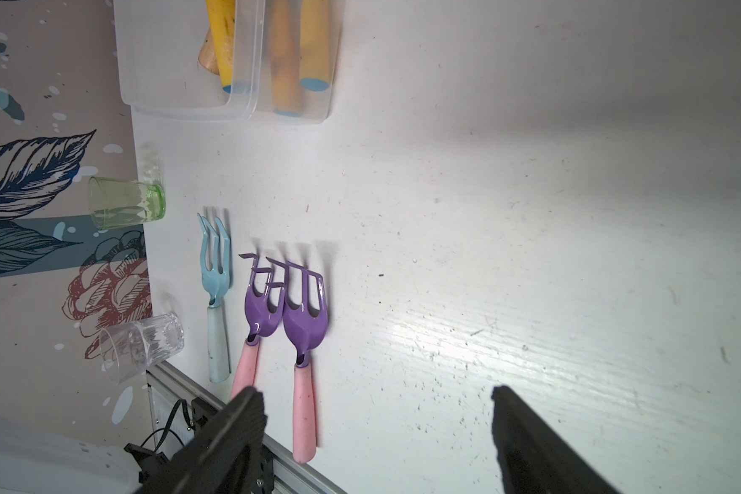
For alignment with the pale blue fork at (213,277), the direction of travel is left.
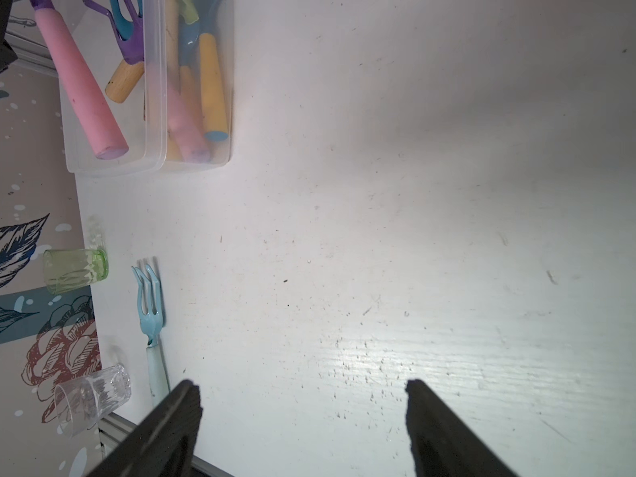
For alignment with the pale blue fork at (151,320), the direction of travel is left.
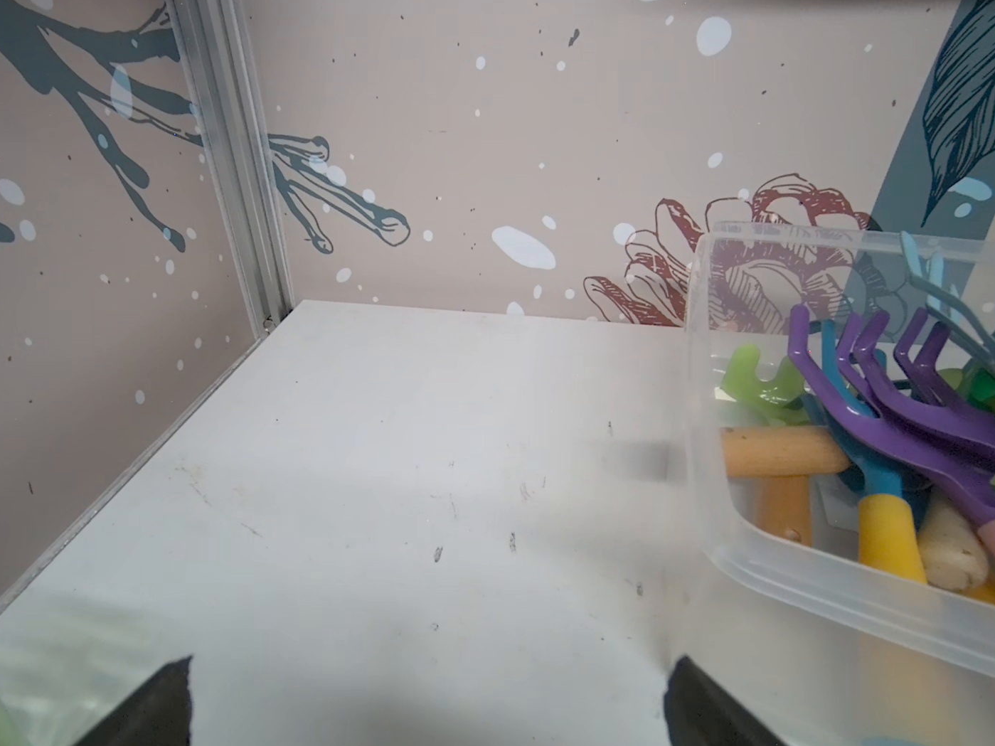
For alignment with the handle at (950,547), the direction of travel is right.
